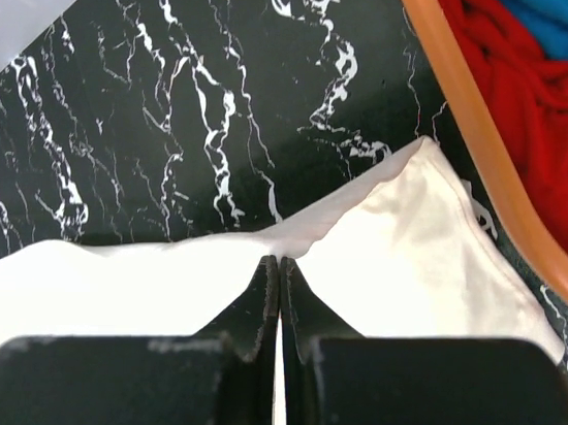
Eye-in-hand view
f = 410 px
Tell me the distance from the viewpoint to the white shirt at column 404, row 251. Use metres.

Around 0.28 metres

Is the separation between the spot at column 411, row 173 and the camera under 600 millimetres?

Yes

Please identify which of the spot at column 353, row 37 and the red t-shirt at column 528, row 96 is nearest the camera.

The red t-shirt at column 528, row 96

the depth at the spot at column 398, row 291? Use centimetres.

Around 28 centimetres

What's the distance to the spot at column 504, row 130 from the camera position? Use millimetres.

Around 137 millimetres

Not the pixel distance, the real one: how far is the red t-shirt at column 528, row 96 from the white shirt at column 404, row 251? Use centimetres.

Around 16 centimetres

